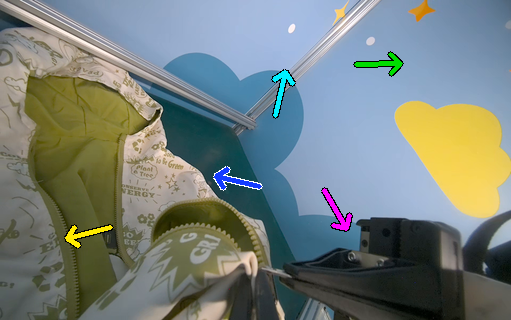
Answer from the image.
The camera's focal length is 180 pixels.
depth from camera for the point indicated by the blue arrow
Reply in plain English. The distance between the camera and the point indicated by the blue arrow comes out to 57.1 centimeters.
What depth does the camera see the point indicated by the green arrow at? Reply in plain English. The scene depth at the point indicated by the green arrow is 54.8 centimeters.
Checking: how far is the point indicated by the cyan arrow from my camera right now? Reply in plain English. Along the camera's viewing axis, the point indicated by the cyan arrow is 69.7 centimeters out.
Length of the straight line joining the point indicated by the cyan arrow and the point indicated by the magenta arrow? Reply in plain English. The Euclidean distance from the point indicated by the cyan arrow to the point indicated by the magenta arrow measures 59.7 centimeters.
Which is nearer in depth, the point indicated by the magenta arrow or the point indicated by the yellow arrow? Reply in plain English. Between the point indicated by the magenta arrow and the point indicated by the yellow arrow, the one more in the foreground is the point indicated by the yellow arrow.
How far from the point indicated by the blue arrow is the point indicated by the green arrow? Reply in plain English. The point indicated by the green arrow and the point indicated by the blue arrow are 65.6 centimeters apart.
